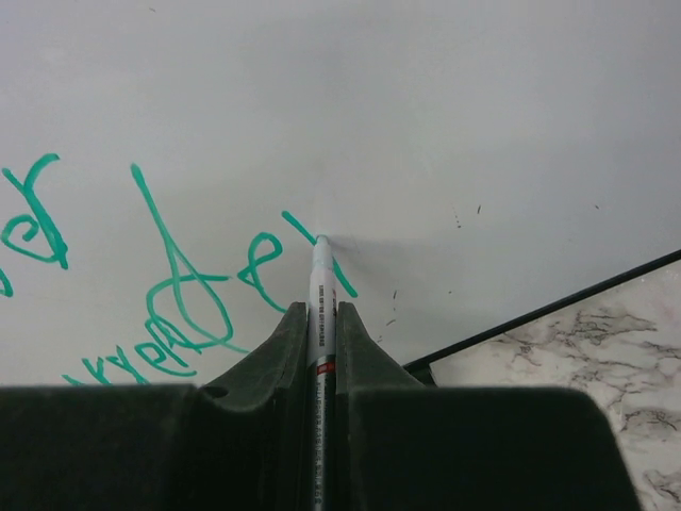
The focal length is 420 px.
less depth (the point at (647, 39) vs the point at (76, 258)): The point at (647, 39).
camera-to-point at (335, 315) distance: 13.4 cm.
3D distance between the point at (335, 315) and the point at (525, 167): 10.5 cm.
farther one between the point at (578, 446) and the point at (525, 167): The point at (525, 167).
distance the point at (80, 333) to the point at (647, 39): 28.2 cm.
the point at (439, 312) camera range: 21.3 cm.
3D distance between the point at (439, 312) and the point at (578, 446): 18.6 cm.
